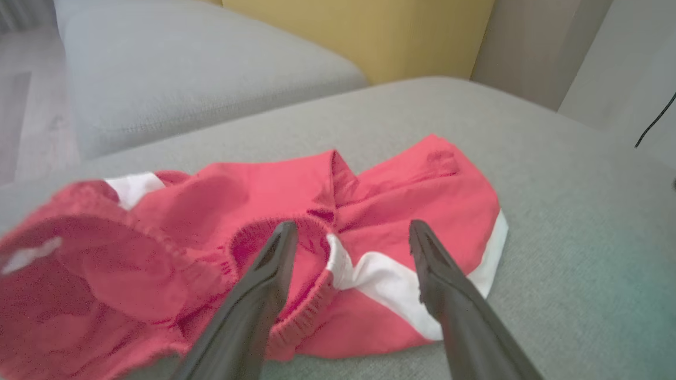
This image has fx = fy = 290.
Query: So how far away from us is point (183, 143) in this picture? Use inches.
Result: It's about 12.4 inches away.
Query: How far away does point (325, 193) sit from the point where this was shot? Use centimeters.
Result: Roughly 19.0 centimeters.
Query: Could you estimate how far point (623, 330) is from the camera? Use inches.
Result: It's about 6.7 inches away.
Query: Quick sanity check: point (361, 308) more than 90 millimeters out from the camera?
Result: yes
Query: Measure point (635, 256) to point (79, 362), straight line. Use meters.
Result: approx 0.375 meters
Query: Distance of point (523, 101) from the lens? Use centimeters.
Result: Its depth is about 46.5 centimeters.
